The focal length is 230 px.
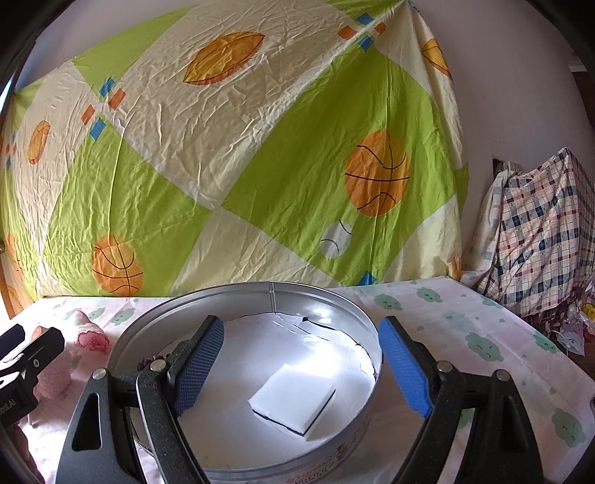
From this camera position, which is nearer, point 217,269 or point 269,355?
point 269,355

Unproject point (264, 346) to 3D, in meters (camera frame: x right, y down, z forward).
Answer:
(-0.045, 0.114, 0.273)

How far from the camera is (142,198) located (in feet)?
1.08

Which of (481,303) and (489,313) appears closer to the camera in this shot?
(489,313)

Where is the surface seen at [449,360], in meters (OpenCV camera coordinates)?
(0.183, 0.127, 0.215)

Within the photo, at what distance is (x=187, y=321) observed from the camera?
288 millimetres

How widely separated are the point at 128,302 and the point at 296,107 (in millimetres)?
510

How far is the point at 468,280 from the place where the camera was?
423 millimetres

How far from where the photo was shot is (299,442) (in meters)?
0.14

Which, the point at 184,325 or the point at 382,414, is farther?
the point at 184,325

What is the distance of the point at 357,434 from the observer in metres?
0.12

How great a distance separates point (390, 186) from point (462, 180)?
0.18m

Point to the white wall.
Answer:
(521, 93)

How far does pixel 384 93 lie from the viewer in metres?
0.34

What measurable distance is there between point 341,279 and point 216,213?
0.866 feet

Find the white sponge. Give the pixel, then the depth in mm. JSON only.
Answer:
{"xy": [294, 404], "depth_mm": 154}

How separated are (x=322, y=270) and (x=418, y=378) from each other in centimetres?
36.6

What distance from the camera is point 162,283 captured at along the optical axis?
406mm

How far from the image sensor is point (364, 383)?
189 millimetres
